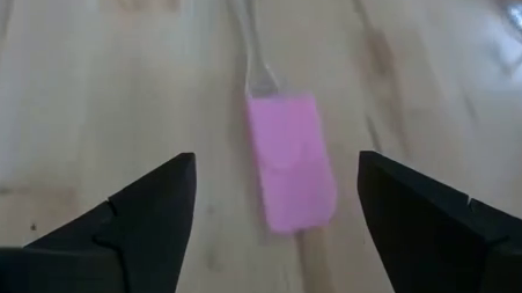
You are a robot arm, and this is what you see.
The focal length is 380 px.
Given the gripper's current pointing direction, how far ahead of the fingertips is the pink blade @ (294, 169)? about 4.8 centimetres
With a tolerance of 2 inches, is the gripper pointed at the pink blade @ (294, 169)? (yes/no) yes
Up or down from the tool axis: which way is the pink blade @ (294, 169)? down
